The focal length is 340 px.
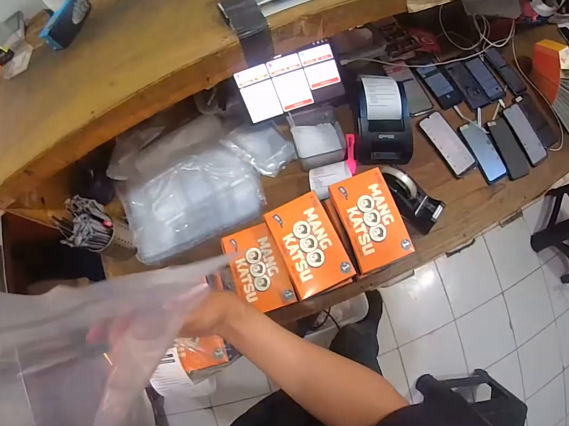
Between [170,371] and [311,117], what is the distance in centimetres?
61.6

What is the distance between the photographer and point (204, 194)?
783 millimetres

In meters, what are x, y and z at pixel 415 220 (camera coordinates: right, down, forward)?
(0.280, 0.014, 0.672)

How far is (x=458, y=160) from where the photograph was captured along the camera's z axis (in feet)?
2.399

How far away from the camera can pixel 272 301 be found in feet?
2.104

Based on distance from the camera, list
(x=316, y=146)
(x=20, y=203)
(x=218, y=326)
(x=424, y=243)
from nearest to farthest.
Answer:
(x=218, y=326) < (x=20, y=203) < (x=424, y=243) < (x=316, y=146)

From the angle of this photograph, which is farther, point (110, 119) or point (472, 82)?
point (472, 82)

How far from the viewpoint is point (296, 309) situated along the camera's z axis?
0.661m

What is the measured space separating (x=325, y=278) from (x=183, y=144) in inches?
19.19

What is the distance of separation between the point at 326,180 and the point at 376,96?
8.66 inches

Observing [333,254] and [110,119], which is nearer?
[110,119]

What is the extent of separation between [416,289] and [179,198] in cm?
108.6

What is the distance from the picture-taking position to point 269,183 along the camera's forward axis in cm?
77.4

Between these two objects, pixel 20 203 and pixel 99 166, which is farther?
pixel 99 166

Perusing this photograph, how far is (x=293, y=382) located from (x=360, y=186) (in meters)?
0.390

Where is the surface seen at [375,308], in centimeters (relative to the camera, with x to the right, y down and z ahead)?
(39.2, 38.5, 132.9)

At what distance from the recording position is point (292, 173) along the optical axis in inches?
30.60

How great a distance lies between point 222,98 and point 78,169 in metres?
0.410

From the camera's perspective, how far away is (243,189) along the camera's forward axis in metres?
0.771

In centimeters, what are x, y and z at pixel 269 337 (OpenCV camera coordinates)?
(-1.3, 13.8, 35.7)

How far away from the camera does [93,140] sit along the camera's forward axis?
451mm

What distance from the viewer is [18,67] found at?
18.35 inches

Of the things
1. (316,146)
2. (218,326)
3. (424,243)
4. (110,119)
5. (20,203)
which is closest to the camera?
(218,326)
